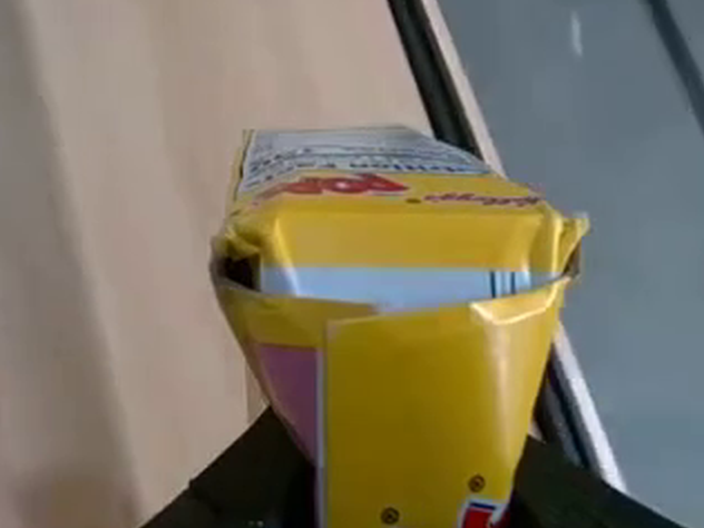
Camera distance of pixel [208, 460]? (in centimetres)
30.8 cm
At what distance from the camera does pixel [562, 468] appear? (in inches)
3.1 in
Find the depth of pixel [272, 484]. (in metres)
0.073 m
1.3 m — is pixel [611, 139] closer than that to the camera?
No
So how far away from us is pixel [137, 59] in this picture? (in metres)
0.351 m
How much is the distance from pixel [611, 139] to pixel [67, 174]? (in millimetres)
1607 mm
